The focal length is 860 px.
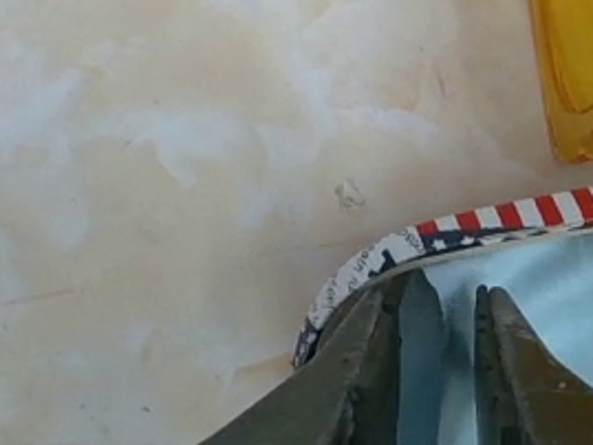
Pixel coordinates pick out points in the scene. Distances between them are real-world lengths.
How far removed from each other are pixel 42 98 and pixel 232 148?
0.040 metres

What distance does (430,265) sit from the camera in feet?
0.494

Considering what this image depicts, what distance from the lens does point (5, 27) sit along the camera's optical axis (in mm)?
190

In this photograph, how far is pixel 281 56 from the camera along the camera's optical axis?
0.654 feet

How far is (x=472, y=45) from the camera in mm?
208

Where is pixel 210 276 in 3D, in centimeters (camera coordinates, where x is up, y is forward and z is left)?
(-1.1, 18.7, 1.7)

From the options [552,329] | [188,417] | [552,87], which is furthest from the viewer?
[552,87]

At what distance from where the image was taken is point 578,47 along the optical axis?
7.39 inches

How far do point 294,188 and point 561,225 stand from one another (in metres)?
0.064

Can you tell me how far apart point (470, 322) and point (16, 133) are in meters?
0.101

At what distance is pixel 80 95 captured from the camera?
190 mm

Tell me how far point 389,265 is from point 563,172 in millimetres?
80

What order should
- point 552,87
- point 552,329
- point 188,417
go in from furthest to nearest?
1. point 552,87
2. point 188,417
3. point 552,329

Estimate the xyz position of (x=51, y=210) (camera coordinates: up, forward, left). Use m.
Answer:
(0.003, 0.185, 0.049)

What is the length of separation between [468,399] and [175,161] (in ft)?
0.265

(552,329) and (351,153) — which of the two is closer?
(552,329)

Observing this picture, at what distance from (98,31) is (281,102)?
42mm

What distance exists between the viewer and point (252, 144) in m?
0.194

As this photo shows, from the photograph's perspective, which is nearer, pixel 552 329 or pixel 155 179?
pixel 552 329

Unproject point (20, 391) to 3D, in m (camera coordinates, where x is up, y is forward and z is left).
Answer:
(-0.032, 0.177, 0.052)

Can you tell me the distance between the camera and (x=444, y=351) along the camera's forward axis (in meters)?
0.154

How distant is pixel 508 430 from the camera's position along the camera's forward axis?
86mm
